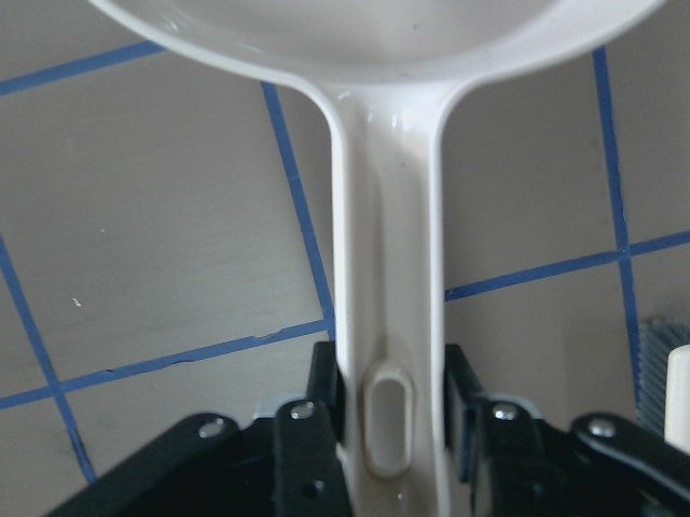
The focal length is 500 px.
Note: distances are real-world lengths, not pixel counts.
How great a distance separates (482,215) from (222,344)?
231mm

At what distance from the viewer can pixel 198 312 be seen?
398 millimetres

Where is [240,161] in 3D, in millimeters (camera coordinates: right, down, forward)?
(-83, -74, 381)

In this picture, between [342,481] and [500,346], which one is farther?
[500,346]

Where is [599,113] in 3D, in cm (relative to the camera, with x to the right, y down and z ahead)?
(19.3, -11.1, 38.3)

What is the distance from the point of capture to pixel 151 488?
8.5cm

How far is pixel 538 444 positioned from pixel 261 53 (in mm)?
136

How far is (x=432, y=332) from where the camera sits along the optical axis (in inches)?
5.53

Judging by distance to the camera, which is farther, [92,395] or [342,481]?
[92,395]

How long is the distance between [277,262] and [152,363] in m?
0.133

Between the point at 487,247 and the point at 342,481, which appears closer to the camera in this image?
the point at 342,481

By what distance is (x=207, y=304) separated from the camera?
397 millimetres

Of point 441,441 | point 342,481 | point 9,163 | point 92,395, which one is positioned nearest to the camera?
point 342,481

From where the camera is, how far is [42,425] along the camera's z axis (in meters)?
0.412

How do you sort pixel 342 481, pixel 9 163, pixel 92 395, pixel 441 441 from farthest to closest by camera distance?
pixel 92 395
pixel 9 163
pixel 441 441
pixel 342 481

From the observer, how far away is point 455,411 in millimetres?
126

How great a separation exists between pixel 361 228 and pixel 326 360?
0.125 ft

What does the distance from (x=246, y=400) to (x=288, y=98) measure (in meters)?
0.243

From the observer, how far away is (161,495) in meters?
0.087

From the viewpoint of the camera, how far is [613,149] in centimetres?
38.7

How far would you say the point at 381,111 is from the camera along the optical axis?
14.1cm

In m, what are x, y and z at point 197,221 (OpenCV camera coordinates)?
(-0.118, -0.028, 0.387)

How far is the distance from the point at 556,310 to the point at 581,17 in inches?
11.36
